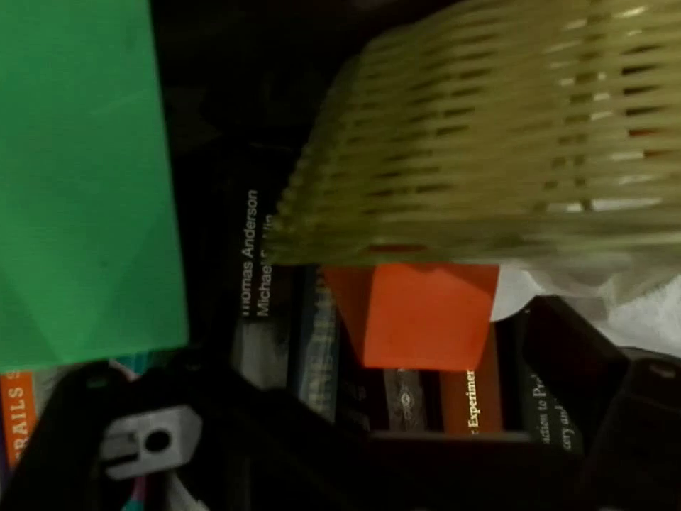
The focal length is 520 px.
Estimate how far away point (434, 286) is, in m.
0.143
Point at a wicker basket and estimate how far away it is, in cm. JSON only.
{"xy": [528, 133], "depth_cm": 10.7}
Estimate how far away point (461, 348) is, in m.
0.149
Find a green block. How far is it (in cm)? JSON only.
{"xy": [54, 139], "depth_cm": 8.9}
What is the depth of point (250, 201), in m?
0.247
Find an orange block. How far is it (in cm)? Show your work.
Location: (414, 307)
Endpoints: (342, 317), (489, 317)
Size in the image = 489 - 342 = 147 px
True size ≈ 4.5 cm
Distance = focal length * true size / size in the image = 520 * 4.5 / 147 = 15.9 cm
